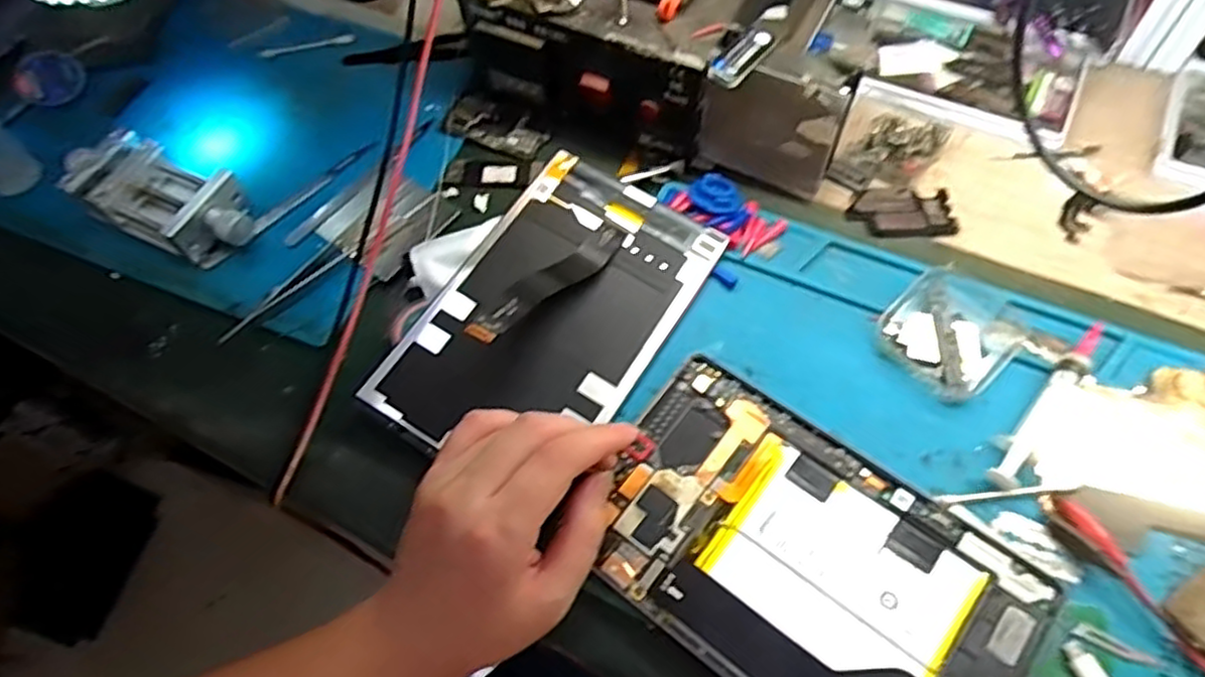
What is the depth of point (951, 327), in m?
0.39
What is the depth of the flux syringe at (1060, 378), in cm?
37.2
